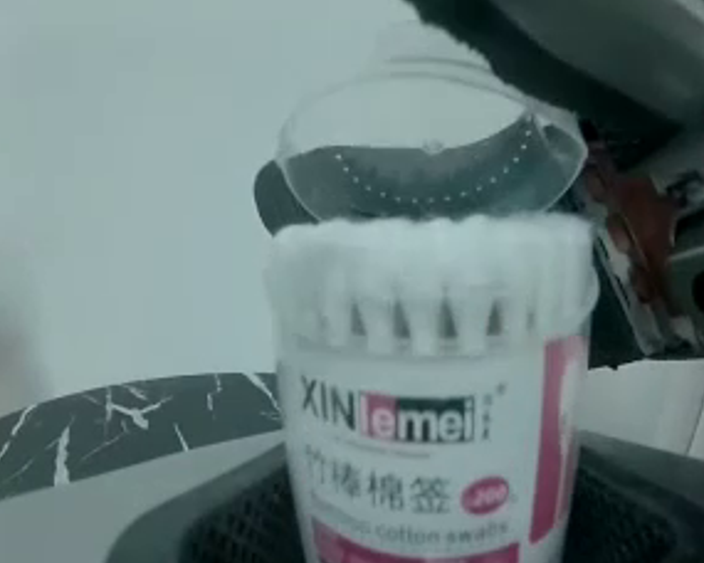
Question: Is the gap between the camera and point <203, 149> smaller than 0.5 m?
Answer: Nope

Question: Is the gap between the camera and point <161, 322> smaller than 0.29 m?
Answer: Nope

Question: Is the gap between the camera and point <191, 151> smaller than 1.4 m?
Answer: Yep

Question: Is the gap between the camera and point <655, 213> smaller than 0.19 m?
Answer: Yep

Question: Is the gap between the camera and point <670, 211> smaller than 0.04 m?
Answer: Nope

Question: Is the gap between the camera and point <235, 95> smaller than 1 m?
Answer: Yep

